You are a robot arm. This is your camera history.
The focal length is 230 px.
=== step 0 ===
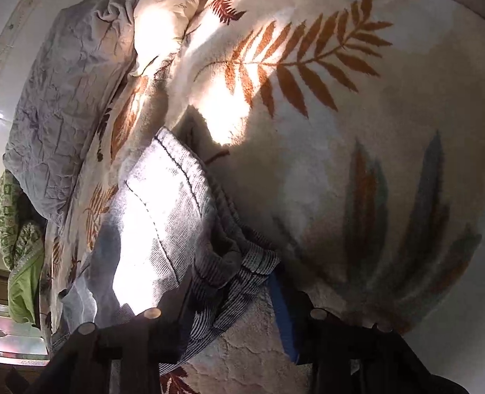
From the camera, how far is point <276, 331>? 11.3cm.
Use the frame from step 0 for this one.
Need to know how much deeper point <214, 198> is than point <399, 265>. Depth difference is 4.6cm.
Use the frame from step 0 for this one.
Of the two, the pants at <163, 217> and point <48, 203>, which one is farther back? Probably point <48, 203>.
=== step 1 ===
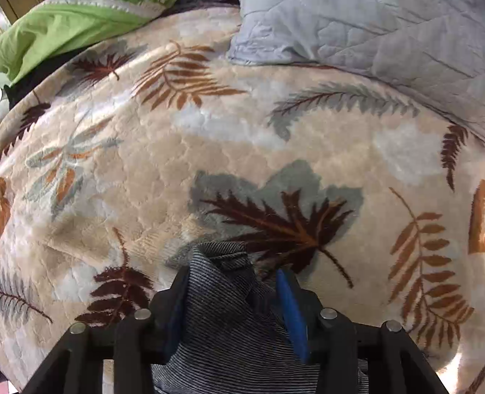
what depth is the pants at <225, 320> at Approximately 10.6cm.
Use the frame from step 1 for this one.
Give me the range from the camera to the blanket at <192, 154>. It's 20.7cm away.
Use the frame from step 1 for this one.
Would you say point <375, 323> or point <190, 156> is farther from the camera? The more distant is point <190, 156>.
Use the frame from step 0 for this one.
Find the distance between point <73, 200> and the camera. Estimated at 45.1cm.
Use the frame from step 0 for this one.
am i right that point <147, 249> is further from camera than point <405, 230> yep
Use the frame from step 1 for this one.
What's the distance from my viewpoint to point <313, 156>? About 20.7cm from the camera.
